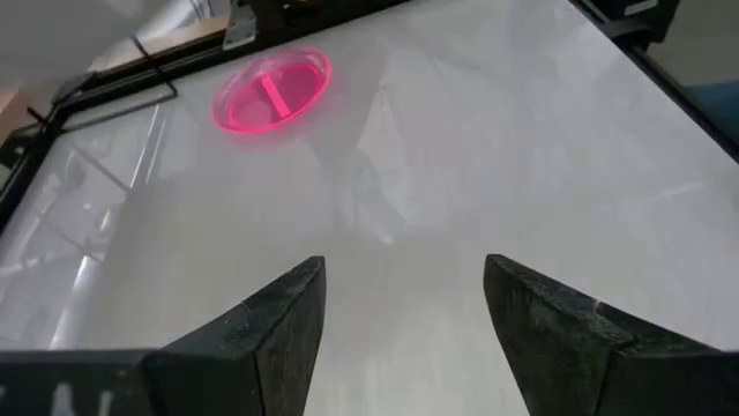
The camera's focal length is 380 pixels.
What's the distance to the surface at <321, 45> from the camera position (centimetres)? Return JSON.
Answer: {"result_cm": 50}
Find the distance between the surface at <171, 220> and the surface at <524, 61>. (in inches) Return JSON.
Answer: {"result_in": 16}
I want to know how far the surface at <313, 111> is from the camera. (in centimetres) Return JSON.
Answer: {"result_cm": 43}
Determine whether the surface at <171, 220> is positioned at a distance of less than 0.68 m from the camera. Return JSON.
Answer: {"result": true}
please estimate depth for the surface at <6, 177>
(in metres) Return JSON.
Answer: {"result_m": 0.48}
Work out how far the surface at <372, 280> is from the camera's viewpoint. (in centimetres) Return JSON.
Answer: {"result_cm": 28}
